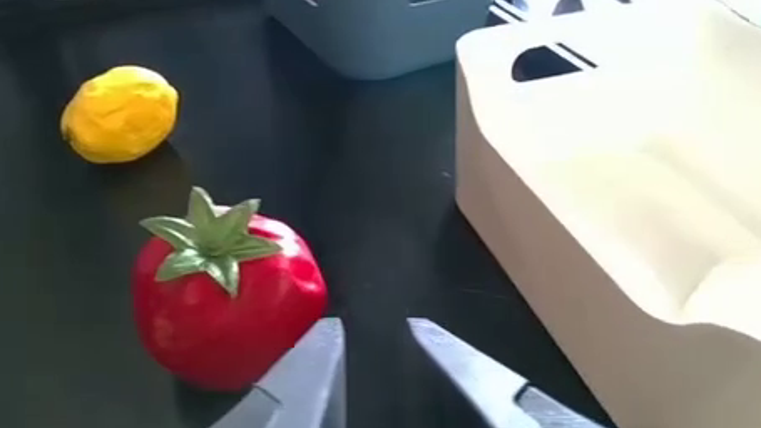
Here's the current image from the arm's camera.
Tell me, which is farther from the gripper's fingertips: the tomato seen at (229, 295) or the white basket seen at (658, 166)?
1: the white basket 2: the tomato
1
Which direction, right or left, would a robot push the yellow lemon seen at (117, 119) to get it to the white basket seen at (658, 166)?
1: right 2: left
1
Is the tomato seen at (229, 295) at a smaller or larger distance from the camera than the yellow lemon? Pick closer or farther.
1: closer 2: farther
1
To get to the yellow lemon, does the tomato seen at (229, 295) need to travel up or down in the frame?
1: down 2: up
2
